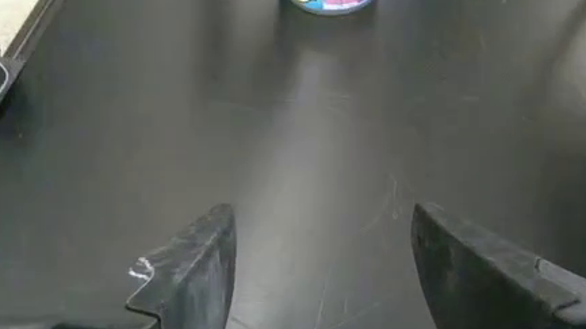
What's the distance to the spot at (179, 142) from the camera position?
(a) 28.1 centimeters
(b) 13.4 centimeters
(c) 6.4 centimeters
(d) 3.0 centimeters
a
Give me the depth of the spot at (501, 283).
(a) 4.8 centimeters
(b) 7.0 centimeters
b
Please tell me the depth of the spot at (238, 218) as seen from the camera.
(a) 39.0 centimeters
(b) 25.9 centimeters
b
